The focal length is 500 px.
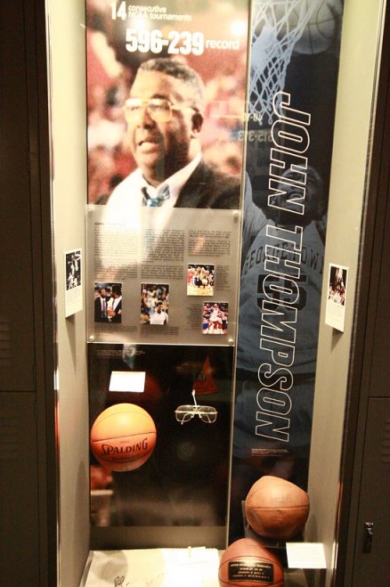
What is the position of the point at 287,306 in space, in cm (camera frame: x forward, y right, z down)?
(239, 45, 6)

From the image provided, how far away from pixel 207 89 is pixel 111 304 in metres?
1.09

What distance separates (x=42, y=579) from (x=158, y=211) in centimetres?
159

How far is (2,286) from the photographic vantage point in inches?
70.2

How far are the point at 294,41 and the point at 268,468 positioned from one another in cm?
203

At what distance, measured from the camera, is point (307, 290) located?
2.37 m

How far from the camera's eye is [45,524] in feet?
6.24

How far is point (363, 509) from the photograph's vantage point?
1.94 m

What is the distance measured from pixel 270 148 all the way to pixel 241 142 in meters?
0.13

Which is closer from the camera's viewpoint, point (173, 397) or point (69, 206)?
point (69, 206)

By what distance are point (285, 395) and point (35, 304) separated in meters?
1.31

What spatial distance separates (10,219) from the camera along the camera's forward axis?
68.9 inches

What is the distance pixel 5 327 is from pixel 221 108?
1.33m

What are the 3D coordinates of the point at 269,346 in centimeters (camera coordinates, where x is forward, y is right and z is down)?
(243, 37, 26)

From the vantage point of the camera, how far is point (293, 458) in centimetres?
249

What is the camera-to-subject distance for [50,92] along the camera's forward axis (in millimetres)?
1696

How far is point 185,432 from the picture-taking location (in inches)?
98.3

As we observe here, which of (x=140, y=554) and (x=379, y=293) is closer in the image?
(x=379, y=293)

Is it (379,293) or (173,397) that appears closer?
(379,293)

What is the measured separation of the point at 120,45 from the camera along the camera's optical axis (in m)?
2.18

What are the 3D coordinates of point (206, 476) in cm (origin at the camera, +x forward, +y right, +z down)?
(253, 6, 93)
